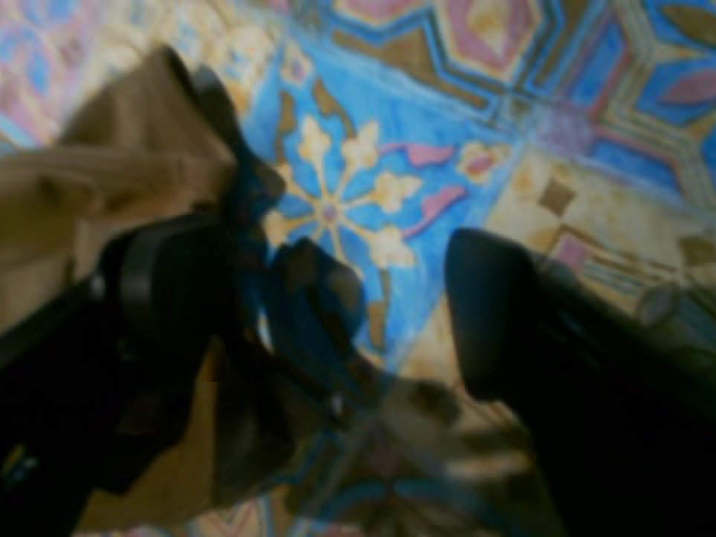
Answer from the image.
**How far does the surface at (40, 60) sit from the surface at (459, 479)?**
Approximately 0.232m.

**At what distance from the camera does the surface at (446, 397) appear?**
Approximately 0.117m.

**Measure the surface at (670, 131) to the surface at (446, 397), straight line.**
Approximately 0.085m.

**Give the depth of the surface at (470, 465) relative to the camera.**
Approximately 0.115m.

**From the camera's point of view, which is nearer: the surface at (459, 479) or the surface at (40, 60)?**
The surface at (459, 479).

**How far away from the viewer does the surface at (670, 131) sit?**
Approximately 0.103m.

**How far are the surface at (410, 257) and the surface at (470, 465) from each other?**
Approximately 0.059m.

